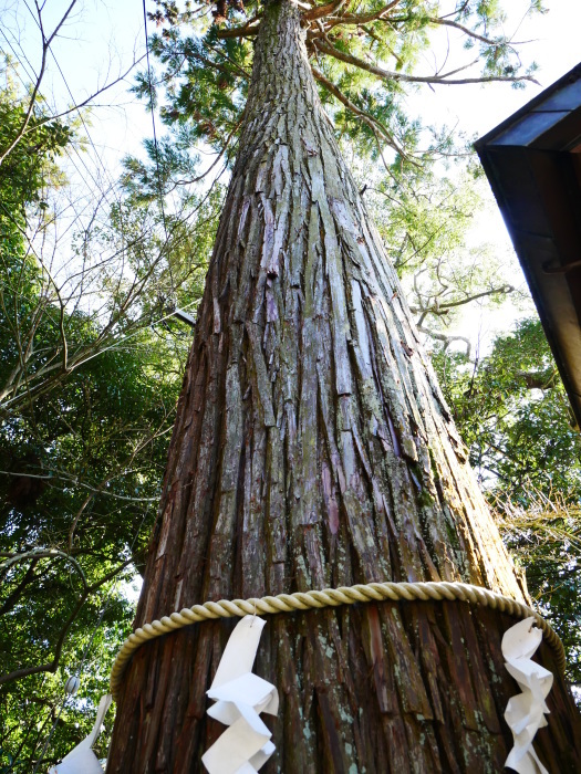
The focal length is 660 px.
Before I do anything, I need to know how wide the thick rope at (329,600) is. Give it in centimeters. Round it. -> 3 centimeters
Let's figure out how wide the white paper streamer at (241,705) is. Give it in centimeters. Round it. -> 15 centimeters
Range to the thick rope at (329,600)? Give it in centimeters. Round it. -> 157 centimeters
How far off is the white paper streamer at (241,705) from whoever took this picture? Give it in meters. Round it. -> 1.41 meters
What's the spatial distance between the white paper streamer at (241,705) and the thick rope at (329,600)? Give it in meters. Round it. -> 0.31 meters
